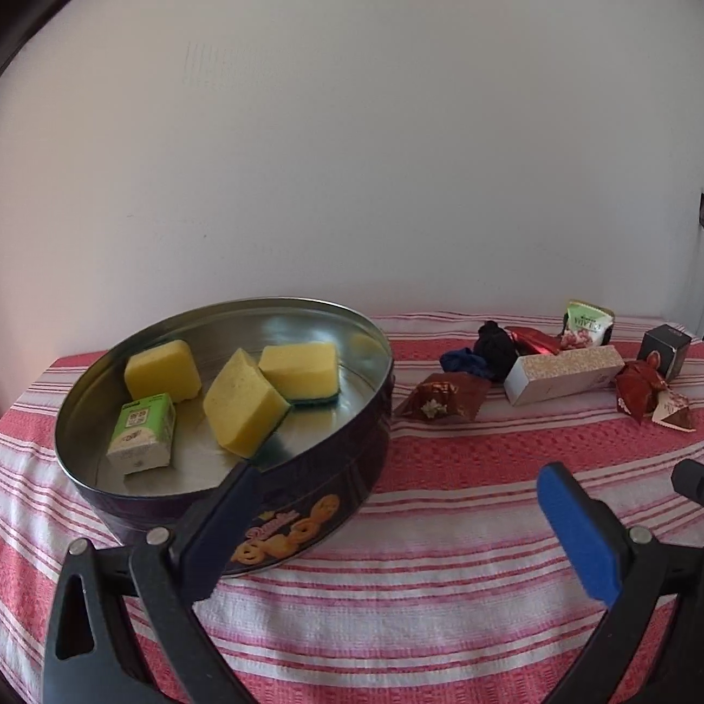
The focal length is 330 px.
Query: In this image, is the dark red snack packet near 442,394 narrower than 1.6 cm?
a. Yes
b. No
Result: b. No
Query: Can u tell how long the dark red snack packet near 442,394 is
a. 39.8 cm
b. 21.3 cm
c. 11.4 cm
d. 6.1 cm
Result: d. 6.1 cm
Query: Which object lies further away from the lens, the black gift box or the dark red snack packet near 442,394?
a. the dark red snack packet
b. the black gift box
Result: b. the black gift box
